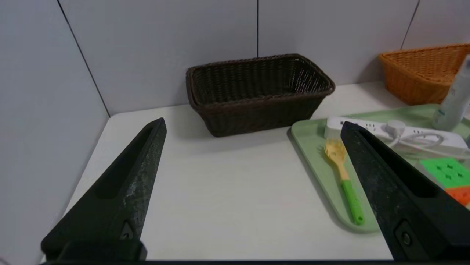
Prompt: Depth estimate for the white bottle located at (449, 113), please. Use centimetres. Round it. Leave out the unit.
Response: 47

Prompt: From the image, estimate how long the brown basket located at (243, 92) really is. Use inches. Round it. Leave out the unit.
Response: 11

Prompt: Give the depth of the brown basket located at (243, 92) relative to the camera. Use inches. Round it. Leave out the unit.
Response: 24

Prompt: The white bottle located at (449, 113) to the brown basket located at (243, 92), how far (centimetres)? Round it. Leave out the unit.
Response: 43

